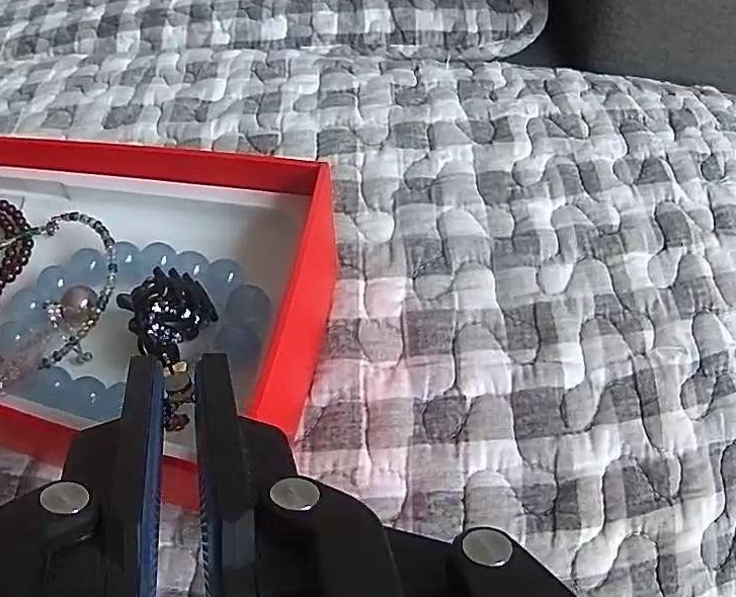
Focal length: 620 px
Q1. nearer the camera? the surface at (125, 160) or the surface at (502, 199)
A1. The surface at (125, 160)

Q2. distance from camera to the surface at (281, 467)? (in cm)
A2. Roughly 9.4 centimeters

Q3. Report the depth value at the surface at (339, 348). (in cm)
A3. Roughly 20.8 centimeters

